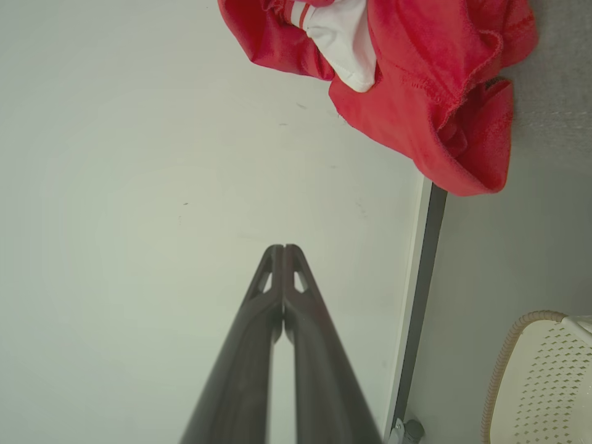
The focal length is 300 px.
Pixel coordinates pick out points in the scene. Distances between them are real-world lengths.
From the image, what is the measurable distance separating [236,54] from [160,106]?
165 mm

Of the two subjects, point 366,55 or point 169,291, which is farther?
point 169,291

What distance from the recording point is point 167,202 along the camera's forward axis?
63.4cm

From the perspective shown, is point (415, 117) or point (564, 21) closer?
point (564, 21)

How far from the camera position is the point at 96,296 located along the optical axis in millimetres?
680

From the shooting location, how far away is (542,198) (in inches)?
19.31

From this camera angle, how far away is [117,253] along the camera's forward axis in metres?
0.654

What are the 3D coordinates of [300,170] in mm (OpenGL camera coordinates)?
(9, 107, -645)

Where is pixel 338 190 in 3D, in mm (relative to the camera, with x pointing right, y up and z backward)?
(92, 67, -669)

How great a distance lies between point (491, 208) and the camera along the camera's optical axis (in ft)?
1.963

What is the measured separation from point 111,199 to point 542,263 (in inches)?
31.31

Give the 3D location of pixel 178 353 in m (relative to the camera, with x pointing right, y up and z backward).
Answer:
(-0.305, -0.342, -0.769)

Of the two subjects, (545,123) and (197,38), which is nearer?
(545,123)

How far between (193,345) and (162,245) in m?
0.290

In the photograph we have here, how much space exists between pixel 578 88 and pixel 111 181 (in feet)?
2.213

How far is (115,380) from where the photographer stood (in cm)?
76.8

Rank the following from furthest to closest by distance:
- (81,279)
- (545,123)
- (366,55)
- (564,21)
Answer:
(81,279) > (366,55) > (545,123) > (564,21)

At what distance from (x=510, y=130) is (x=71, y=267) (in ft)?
2.567

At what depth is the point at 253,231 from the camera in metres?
0.680

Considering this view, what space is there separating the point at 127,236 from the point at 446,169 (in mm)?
650

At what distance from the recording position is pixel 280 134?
61.4 cm

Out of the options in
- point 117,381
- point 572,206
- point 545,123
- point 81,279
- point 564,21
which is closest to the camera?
point 564,21

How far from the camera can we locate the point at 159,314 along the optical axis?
72.0cm
